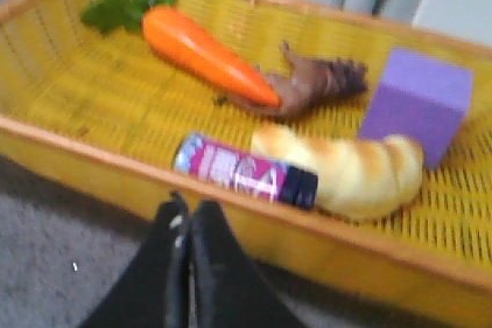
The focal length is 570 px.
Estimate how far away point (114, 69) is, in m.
0.47
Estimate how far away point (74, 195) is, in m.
0.35
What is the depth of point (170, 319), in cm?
7.3
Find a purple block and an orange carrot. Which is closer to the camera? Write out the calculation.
Purple block: pixel (422, 95), depth ~ 39.2 cm
Orange carrot: pixel (174, 34), depth ~ 47.1 cm
Comparison: 39.2 < 47.1
Closer to the camera: purple block
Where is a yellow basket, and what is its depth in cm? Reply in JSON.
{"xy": [81, 104], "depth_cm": 41.6}
